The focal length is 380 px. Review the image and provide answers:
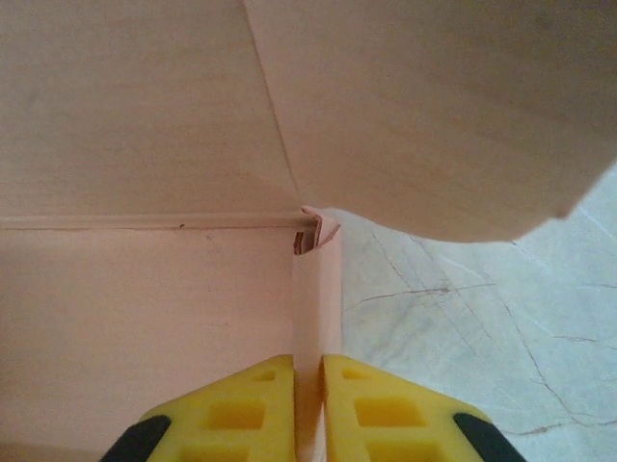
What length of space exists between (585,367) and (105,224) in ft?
0.523

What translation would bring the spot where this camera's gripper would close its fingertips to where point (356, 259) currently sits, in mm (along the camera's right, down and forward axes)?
(15, -27, 26)

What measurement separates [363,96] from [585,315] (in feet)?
0.300

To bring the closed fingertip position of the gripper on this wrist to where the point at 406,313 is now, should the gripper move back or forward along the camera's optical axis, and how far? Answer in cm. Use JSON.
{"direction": "forward", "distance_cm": 2.6}

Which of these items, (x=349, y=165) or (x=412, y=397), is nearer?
(x=412, y=397)

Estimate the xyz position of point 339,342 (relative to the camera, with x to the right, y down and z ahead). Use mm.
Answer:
(11, 33, 115)

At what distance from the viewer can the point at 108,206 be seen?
12.0 cm

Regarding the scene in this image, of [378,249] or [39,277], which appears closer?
[378,249]

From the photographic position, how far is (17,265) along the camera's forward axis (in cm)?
13.9

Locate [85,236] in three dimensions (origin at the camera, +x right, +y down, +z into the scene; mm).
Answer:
(-77, 1, 132)

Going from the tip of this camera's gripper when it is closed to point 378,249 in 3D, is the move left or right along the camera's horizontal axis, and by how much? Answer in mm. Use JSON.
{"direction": "right", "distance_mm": 22}

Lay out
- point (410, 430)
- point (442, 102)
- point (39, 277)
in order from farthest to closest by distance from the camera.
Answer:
point (39, 277) > point (442, 102) > point (410, 430)

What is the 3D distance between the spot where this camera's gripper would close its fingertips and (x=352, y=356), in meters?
0.034

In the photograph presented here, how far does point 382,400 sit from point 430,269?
2.17 inches

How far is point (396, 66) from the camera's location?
0.343 feet

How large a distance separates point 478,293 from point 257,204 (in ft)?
0.237

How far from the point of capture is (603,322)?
0.362ft

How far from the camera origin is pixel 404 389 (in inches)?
2.81

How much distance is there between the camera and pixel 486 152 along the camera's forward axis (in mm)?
110

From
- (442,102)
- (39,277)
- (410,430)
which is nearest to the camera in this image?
(410,430)

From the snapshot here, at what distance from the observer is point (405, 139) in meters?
0.109

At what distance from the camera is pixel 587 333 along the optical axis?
0.111 m

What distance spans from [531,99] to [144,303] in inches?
5.45

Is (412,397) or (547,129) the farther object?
(547,129)

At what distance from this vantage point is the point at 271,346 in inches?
4.84

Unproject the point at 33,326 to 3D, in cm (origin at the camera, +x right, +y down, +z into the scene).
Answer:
(-10.2, 3.6, 14.1)

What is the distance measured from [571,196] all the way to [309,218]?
0.077 m
